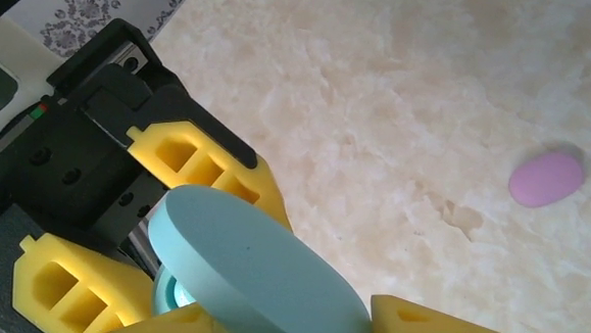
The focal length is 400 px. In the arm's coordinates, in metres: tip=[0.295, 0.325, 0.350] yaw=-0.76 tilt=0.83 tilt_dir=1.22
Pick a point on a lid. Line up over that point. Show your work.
Lid: at (257, 287)
Where the gripper would land: (301, 315)
Error right in the picture: about -0.003 m
Error up in the picture: about 0.006 m
Picture right, in the arm's axes = (cos(yaw), sin(yaw)) = (cos(-0.76), sin(-0.76)) = (0.725, -0.689)
Picture up, in the arm's axes = (-sin(yaw), cos(yaw)) = (0.689, 0.725)
Move = error right * picture right + error up * picture up = -0.003 * (0.725, -0.689) + 0.006 * (0.689, 0.725) = (0.002, 0.006) m
Target = tip + move = (0.295, 0.325) + (0.002, 0.006) = (0.297, 0.331) m
Distance to move = sqrt(0.002^2 + 0.006^2) = 0.006 m
Lined up before moving (within 0.02 m)? 0.006 < 0.02, so yes
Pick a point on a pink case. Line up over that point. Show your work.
Pink case: at (547, 178)
Where the gripper would land: (301, 315)
Error right in the picture: about 0.104 m
Error up in the picture: about 0.095 m
Picture right, in the arm's axes = (cos(yaw), sin(yaw)) = (cos(-0.76), sin(-0.76)) = (0.725, -0.689)
Picture up, in the arm's axes = (-sin(yaw), cos(yaw)) = (0.689, 0.725)
Move = error right * picture right + error up * picture up = 0.104 * (0.725, -0.689) + 0.095 * (0.689, 0.725) = (0.141, -0.003) m
Target = tip + move = (0.295, 0.325) + (0.141, -0.003) = (0.436, 0.322) m
Distance to move = sqrt(0.141^2 + (-0.003)^2) = 0.141 m
Lined up before moving (within 0.02 m)? 0.141 >= 0.02, so no
